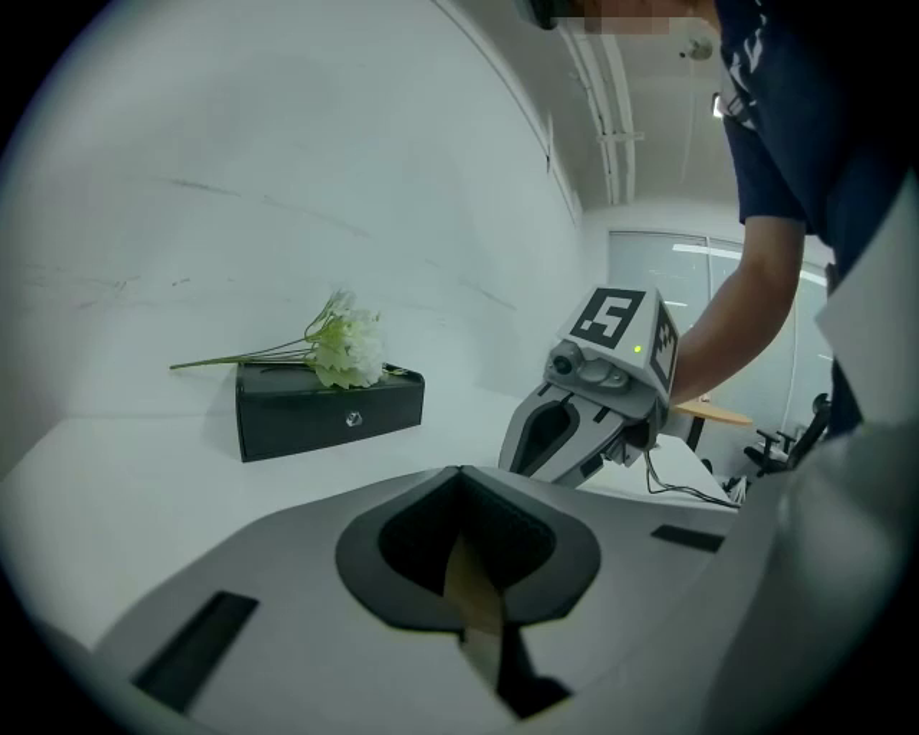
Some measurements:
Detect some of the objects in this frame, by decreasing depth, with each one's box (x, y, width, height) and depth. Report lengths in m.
1. white artificial flower: [313, 299, 72, 89]; 0.214 m
2. white artificial flower: [329, 290, 27, 29]; 0.213 m
3. black box: [235, 365, 190, 97]; 0.178 m

